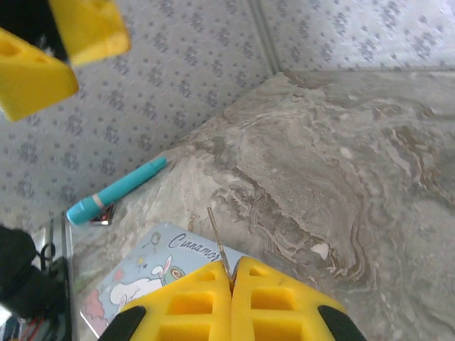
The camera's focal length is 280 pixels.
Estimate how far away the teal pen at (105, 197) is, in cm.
57.2
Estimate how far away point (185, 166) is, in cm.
60.9
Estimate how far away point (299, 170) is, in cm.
43.9
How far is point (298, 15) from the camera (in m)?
0.705
